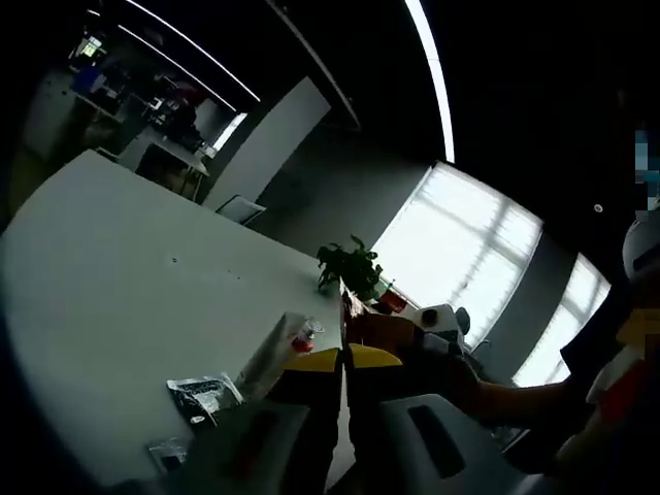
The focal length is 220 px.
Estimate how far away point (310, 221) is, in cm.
320.3
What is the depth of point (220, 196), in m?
2.58
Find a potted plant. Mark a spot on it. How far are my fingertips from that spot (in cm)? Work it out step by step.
Where the fingertips would meet: pixel (330, 330), depth ≈ 12.4 cm
Potted plant: pixel (354, 267), depth ≈ 108.8 cm
Ahead = object depth − fingertip depth = 108.8 − 12.4 = 96.4 cm
Right of the fingertips ≈ 10.0 cm
Down from the fingertips ≈ 5.7 cm
Total distance = √(ahead² + right² + down²) = √(96.4² + 10.0² + 5.7²) = 97.1 cm
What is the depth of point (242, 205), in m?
1.25
